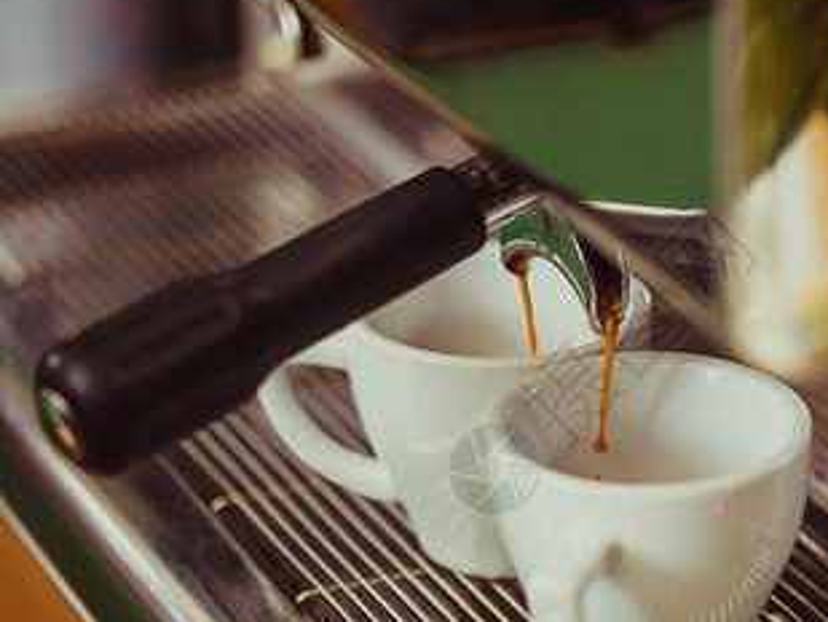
In the real world, how wide is the white ceramic cup at (440, 395)?
(a) 0.020 m (b) 0.052 m (c) 0.083 m (d) 0.032 m
c

Of the cup rim at (687, 483) and the white cup handle at (314, 435), which lies nearer to the camera?
(a) the white cup handle (b) the cup rim
b

Edge to edge, how wide is the white cup handle at (314, 435)?
(a) 0.096 m (b) 0.052 m (c) 0.028 m (d) 0.178 m
c

Okay, and how long is the cup rim at (687, 483)?
(a) 0.078 m (b) 0.038 m
a

The white cup handle at (314, 435) length?
(a) 0.044 m (b) 0.030 m
a

